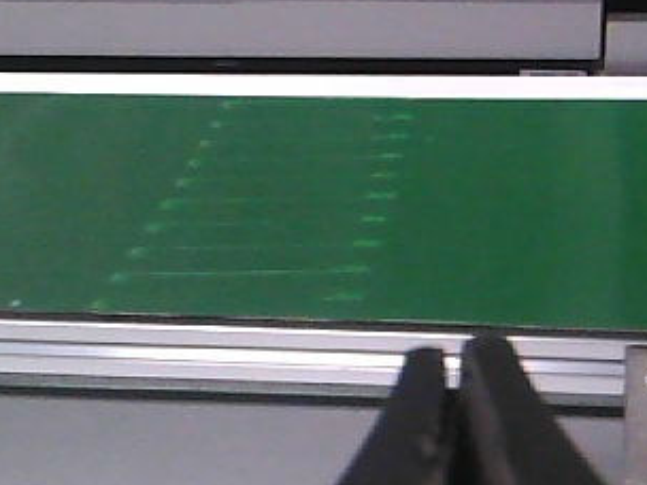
The z-distance from the camera to pixel column 382, row 241 is 0.340 m.
The range from the camera to pixel column 56, row 271 is 0.346 m.
The depth at pixel column 275, row 58 is 0.635 m.
The distance of pixel column 360, row 160 from pixel column 279, row 39 is about 0.259 m.
Between pixel column 437, row 81 and pixel column 362, row 326, the one that comes first in depth is pixel column 362, row 326.
From where the picture was taken, pixel column 279, row 39 is about 0.625 m away.
From the viewpoint of this photo, pixel column 360, row 160 is 0.386 m away.
The distance separating pixel column 362, row 326 and pixel column 382, row 241 is roughly 0.041 m.
